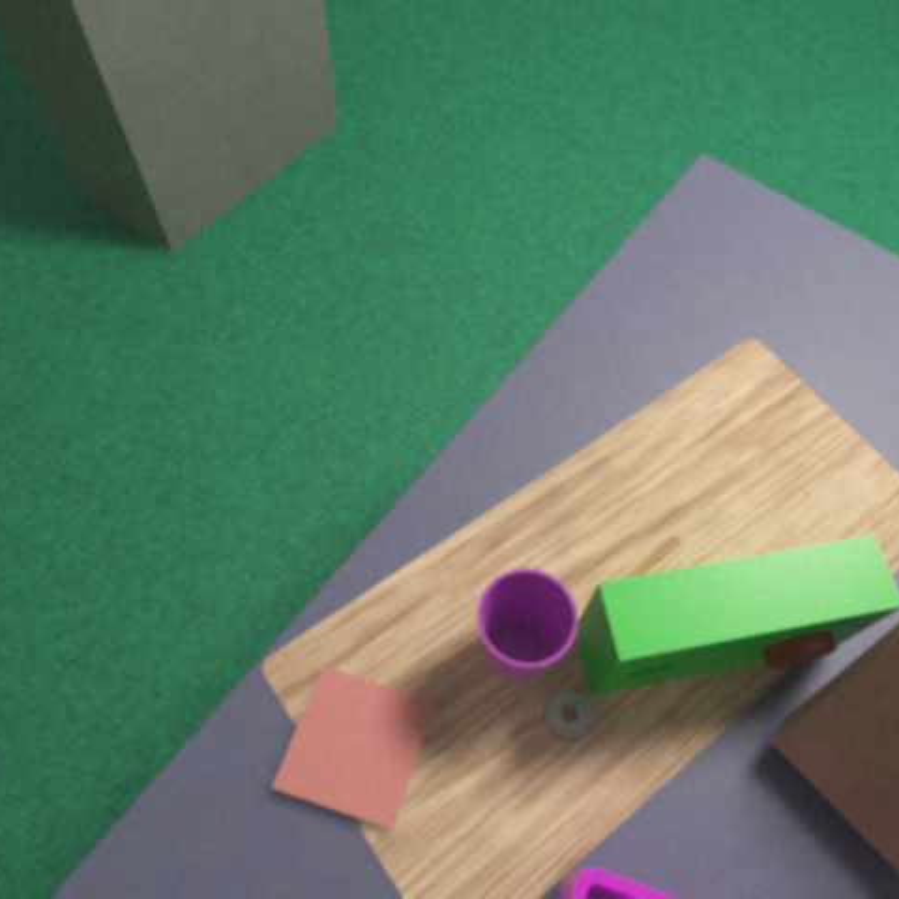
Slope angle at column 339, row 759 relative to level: 0°
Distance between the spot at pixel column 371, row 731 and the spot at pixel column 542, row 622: 0.15 metres
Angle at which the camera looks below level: 61°
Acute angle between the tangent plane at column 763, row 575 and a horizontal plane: 0°
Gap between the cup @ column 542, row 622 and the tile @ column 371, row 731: 0.05 metres
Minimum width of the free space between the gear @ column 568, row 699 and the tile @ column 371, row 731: 0.08 metres
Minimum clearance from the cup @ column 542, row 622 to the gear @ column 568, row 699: 0.02 metres
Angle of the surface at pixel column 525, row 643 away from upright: 90°
